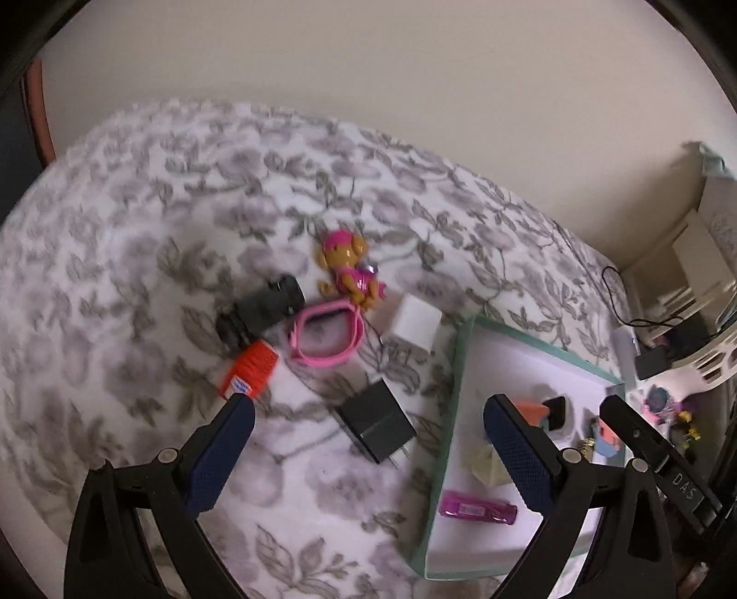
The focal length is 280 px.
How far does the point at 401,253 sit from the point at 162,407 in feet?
0.896

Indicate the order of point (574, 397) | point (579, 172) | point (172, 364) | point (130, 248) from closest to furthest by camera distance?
1. point (172, 364)
2. point (130, 248)
3. point (574, 397)
4. point (579, 172)

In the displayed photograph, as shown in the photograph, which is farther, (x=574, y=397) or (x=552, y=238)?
(x=552, y=238)

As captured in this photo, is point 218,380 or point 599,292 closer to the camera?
point 218,380

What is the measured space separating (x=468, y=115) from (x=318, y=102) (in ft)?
0.865

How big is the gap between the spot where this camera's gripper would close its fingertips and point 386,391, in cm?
7.3

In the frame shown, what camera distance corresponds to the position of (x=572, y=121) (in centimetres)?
30.6

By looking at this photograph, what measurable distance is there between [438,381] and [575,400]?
0.202 metres

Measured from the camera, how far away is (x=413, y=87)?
13.78 inches

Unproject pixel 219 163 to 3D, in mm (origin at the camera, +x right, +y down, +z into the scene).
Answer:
(-199, -205, 303)

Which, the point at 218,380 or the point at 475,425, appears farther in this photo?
the point at 475,425

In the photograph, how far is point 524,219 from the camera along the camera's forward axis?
1.345ft

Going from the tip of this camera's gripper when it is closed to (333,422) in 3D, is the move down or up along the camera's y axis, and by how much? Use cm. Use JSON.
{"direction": "down", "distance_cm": 4.7}

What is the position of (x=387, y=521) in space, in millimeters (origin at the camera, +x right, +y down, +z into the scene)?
(16, 161, 180)

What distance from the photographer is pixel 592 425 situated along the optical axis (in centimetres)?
25.2

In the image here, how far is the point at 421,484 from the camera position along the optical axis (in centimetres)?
20.0

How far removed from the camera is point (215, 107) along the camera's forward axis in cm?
37.3

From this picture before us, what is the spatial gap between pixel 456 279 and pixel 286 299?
184 mm

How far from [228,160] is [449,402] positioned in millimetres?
397

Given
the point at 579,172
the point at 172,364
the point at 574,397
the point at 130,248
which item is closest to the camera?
the point at 172,364

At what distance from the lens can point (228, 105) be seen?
383 mm

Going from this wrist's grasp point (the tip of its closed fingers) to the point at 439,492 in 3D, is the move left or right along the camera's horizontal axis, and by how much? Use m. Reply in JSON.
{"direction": "right", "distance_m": 0.053}

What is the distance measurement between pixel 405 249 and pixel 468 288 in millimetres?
82

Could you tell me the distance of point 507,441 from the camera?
88 millimetres

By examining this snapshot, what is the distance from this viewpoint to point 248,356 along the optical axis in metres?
0.194

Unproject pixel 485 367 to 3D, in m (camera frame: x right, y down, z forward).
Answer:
(0.116, 0.050, 0.260)

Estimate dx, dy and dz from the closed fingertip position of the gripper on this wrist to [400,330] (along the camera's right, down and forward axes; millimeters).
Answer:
(27, -23, 98)
